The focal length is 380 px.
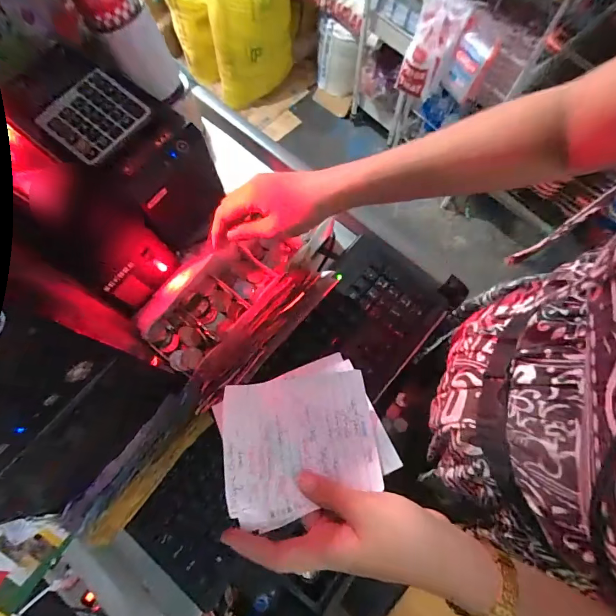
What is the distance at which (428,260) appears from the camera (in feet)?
5.22

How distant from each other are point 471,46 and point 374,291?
91.5 cm

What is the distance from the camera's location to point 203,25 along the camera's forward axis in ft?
5.84

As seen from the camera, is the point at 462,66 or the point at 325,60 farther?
the point at 325,60

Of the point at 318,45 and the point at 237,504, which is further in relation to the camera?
the point at 318,45

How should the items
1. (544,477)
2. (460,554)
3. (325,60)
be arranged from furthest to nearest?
1. (325,60)
2. (544,477)
3. (460,554)

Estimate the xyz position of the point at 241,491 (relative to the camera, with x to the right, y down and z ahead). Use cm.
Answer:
(-5.2, 14.4, 29.8)

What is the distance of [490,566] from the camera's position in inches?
10.22

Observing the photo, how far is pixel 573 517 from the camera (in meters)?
0.27

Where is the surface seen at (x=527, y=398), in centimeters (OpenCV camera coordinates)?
(18.1, 7.5, 31.4)

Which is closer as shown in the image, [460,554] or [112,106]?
[460,554]

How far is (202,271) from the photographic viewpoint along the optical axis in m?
0.49

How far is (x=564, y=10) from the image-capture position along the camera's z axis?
0.81 m

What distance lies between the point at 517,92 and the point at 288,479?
1.26 metres

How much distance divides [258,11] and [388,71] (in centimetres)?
60.0

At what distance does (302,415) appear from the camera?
0.32 meters

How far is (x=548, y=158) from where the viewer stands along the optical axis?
32.7cm

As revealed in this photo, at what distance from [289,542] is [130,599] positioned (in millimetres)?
257

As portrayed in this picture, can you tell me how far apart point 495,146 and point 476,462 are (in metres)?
0.29

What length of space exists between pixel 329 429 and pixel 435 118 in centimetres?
139.7

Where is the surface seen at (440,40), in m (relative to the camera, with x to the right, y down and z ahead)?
(0.371, -0.748, 1.064)

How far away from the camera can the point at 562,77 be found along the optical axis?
1029 millimetres

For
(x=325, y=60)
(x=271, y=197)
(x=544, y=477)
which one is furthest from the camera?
(x=325, y=60)
